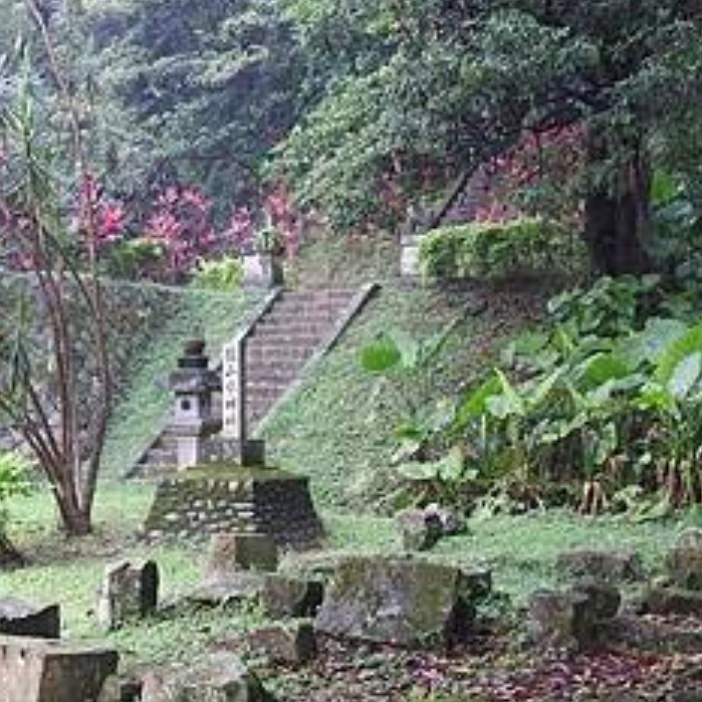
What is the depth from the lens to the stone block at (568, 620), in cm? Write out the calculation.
Opposite edges: (528, 615), (617, 615)
Real size across the view ≈ 34.9 cm
Apparent size = 617 − 528 = 89 px
Focal length ≈ 1240 px
Distance = focal length × real size / apparent size = 1240 × 34.9 / 89 = 486.2 cm
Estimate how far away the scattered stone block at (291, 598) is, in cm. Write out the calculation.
Opposite edges: (258, 596), (323, 596)
Real size across the view ≈ 31.1 cm
Apparent size = 323 − 258 = 65 px
Distance = focal length × real size / apparent size = 1240 × 31.1 / 65 = 593.3 cm
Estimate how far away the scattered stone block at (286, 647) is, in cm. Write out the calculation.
Opposite edges: (248, 643), (317, 639)
Real size across the view ≈ 28.1 cm
Apparent size = √((317 − 248)² + (643 − 639)²) = 69 px
Distance = focal length × real size / apparent size = 1240 × 28.1 / 69 = 505.0 cm
